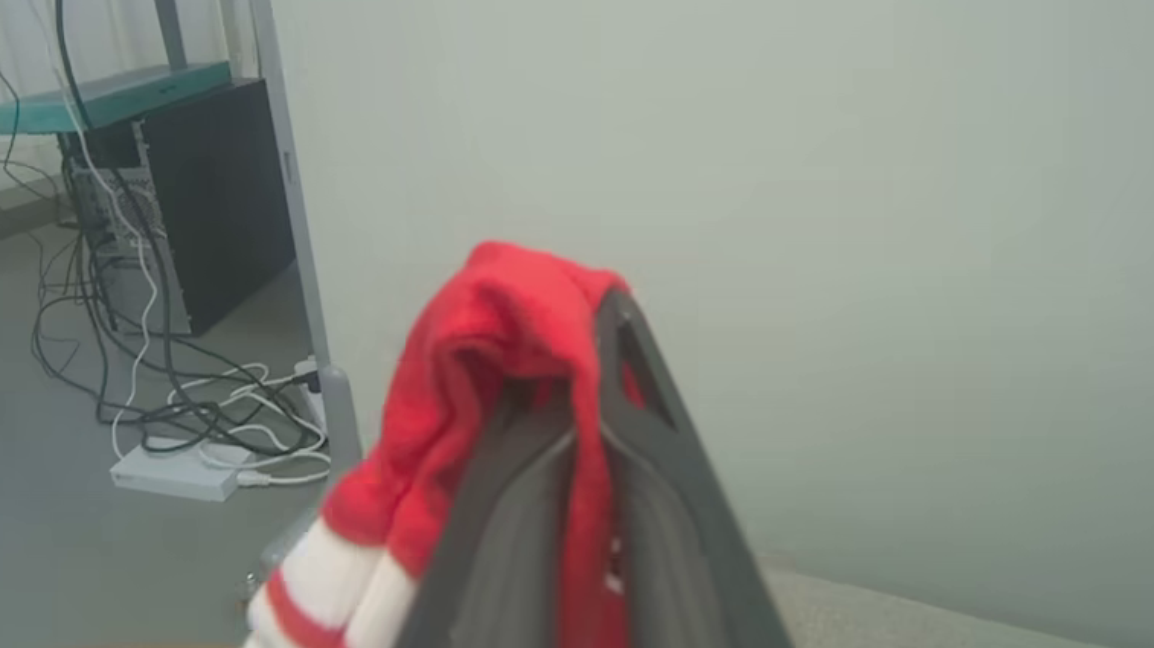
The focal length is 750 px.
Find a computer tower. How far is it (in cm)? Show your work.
Position in the image: (191, 156)
Endpoints: (160, 108), (208, 328)
Apparent span = sqrt((208 - 160)^2 + (328 - 108)^2) = 225 px
Actual span ≈ 41.3 cm
Distance = focal length * actual span / apparent span = 750 * 41.3 / 225 = 137.7 cm
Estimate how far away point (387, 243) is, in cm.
76.9
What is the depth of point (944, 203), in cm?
55.3
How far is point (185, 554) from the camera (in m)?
0.914
